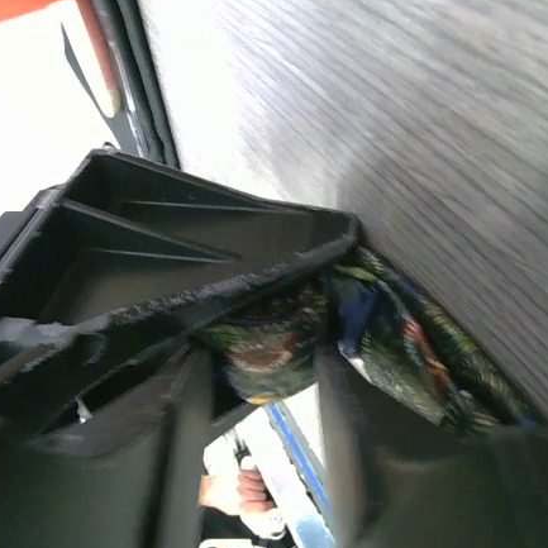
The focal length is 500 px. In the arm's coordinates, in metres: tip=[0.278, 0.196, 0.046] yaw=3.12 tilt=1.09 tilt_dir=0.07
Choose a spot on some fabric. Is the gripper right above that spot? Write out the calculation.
Fabric: at (394, 333)
Where the gripper would land: (264, 351)
Gap right in the image: about 0.018 m
Gap up in the image: about 0.013 m
Image right, in the arm's axes = (cos(yaw), sin(yaw)) = (cos(3.12), sin(3.12)) = (-1.000, 0.022)
Image up, in the arm's axes = (-sin(yaw), cos(yaw)) = (-0.022, -1.000)
Move = gap right * image right + gap up * image up = 0.018 * (-1.000, 0.022) + 0.013 * (-0.022, -1.000) = (-0.018, -0.013) m
Target = tip + move = (0.278, 0.196) + (-0.018, -0.013) = (0.260, 0.183) m
Length of the move = sqrt((-0.018)^2 + (-0.013)^2) = 0.022 m
Lined up (within 0.02 m)? 0.022 >= 0.02, so no
